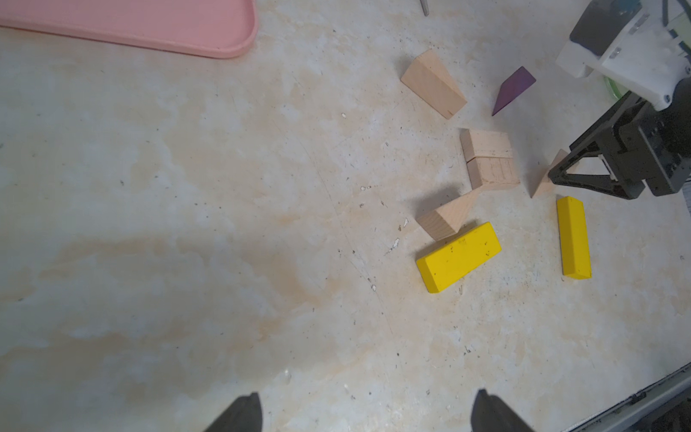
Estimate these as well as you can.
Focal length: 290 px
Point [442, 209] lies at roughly 0.236 meters from the camera.
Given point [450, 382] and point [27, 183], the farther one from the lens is point [450, 382].
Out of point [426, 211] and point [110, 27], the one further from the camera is point [426, 211].
